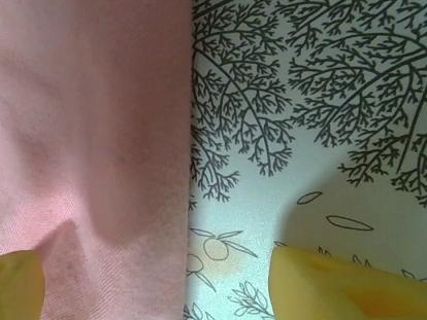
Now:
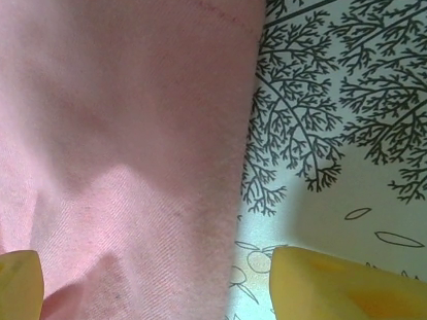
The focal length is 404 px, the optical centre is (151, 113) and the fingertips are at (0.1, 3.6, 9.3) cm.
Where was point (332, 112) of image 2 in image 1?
[282, 94]
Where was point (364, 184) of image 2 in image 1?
[315, 167]
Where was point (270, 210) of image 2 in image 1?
[224, 196]
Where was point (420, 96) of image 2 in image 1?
[366, 76]
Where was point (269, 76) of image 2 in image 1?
[219, 58]
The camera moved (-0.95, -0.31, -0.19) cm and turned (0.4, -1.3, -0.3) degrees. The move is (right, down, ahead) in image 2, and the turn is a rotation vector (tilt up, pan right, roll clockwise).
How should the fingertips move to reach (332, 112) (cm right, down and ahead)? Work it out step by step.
In image 1: (282, 94)
Lens distortion: small
With the camera's turn undone = (282, 94) rotated by (-0.4, 1.3, 0.3) degrees = (292, 97)
Shift in x = 292 − 332 = -40 px
Pixels from centre = 292 − 151 = 141 px
Depth = (focal length × move right − pixels from centre × move ahead) / shift = (404 × (-0.95) − 141 × (-0.19)) / (-40) = (-383.8 − (-26.79)) / (-40) = -357.01 / (-40) = 8.9 cm
Right of the camera = (x − centre x) × depth / focal length = (332 − 151) × 8.9 / 404 = 4.0 cm
Down from the camera = (y − centre y) × depth / focal length = (112 − 113) × 8.9 / 404 = 0.0 cm
Offset = (right, down, depth) − fingertips = (4.0, 0.0, 8.9) − (0.1, 3.6, 9.3) = (3.9, -3.6, -0.4) cm
Would closing now pinch that exact spot? no
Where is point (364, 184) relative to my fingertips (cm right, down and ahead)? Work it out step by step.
In image 1: (315, 167)
Lens distortion: small
With the camera's turn undone = (315, 167) rotated by (-0.4, 1.3, 0.3) degrees = (326, 171)
Shift in x = 326 − 364 = -38 px
Pixels from centre = 326 − 151 = 175 px
Depth = (focal length × move right − pixels from centre × move ahead) / shift = (404 × (-0.95) − 175 × (-0.19)) / (-38) = (-383.8 − (-33.25)) / (-38) = -350.55 / (-38) = 9.2 cm
Right of the camera = (x − centre x) × depth / focal length = (364 − 151) × 9.2 / 404 = 4.9 cm
Down from the camera = (y − centre y) × depth / focal length = (184 − 113) × 9.2 / 404 = 1.6 cm
Offset = (right, down, depth) − fingertips = (4.9, 1.6, 9.2) − (0.1, 3.6, 9.3) = (4.8, -2.0, -0.1) cm
Would closing now pinch that exact spot? maybe
